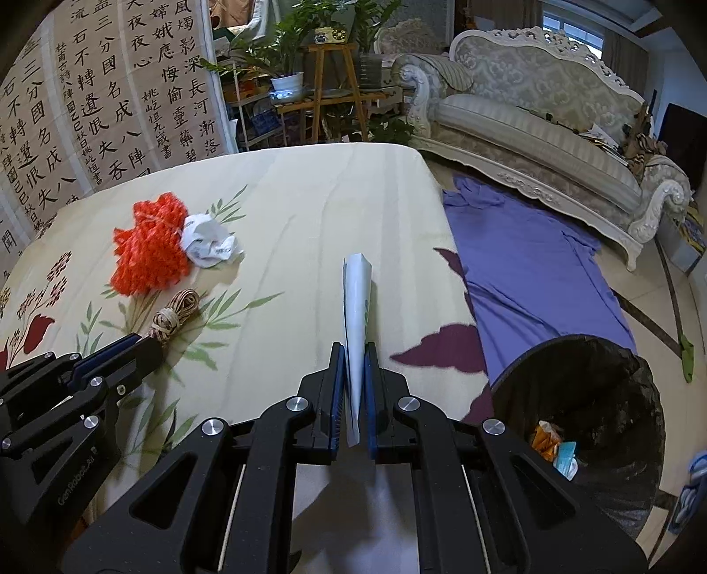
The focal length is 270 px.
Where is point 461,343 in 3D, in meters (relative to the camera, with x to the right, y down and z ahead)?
(0.054, 0.029, 0.129)

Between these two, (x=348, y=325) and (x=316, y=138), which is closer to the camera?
(x=348, y=325)

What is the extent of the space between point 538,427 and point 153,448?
1.282ft

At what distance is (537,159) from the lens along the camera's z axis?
105.8 centimetres

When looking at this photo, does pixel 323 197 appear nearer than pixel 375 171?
Yes

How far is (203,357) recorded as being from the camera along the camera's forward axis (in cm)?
12.9

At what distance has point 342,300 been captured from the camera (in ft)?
0.489

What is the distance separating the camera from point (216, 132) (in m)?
0.910

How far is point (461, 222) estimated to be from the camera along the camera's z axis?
1.169m

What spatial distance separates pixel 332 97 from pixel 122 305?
49.21 inches

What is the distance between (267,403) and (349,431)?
0.132 feet

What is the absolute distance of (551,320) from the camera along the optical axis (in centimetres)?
81.8

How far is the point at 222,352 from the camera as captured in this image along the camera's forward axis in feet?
0.429

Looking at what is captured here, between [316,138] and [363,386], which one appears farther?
[316,138]

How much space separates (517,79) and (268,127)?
1.689 m

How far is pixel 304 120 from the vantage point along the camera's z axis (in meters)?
1.260

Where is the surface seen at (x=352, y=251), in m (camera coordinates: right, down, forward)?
(-0.002, -0.021, 0.173)
